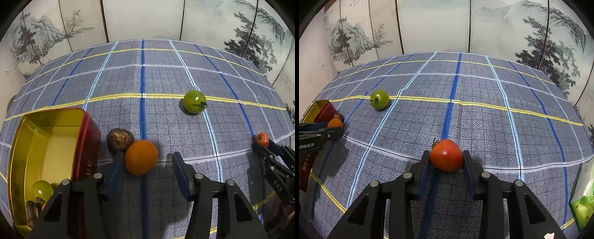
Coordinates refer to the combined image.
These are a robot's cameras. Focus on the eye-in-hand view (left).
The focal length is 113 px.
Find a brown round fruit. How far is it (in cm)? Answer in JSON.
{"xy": [120, 140], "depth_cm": 12.8}
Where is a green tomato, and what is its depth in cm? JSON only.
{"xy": [194, 101], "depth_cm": 14.7}
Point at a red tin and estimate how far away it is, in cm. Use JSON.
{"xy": [86, 147], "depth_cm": 10.8}
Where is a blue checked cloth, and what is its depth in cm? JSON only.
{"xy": [166, 79], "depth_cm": 21.5}
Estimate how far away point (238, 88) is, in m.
0.21
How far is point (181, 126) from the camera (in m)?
0.16
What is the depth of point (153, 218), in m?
0.10
